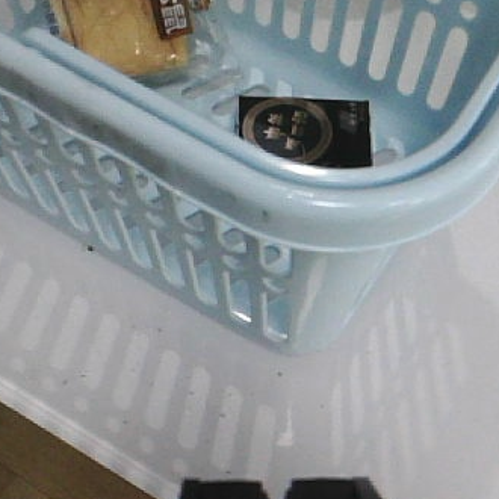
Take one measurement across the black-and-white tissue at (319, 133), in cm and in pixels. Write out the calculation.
True span: about 7.2 cm
Endpoints: (238, 130), (369, 135)
Apparent span = sqrt((369 - 238)^2 + (135 - 130)^2) = 131 px
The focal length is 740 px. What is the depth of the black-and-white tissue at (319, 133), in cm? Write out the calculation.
Distance = focal length * true span / apparent span = 740 * 7.2 / 131 = 40.7 cm
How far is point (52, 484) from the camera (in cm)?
112.8
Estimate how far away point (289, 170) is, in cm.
20.5
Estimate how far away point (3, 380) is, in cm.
37.6
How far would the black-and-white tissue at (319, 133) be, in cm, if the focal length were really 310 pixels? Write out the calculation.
Distance = focal length * true span / apparent span = 310 * 7.2 / 131 = 17.0 cm
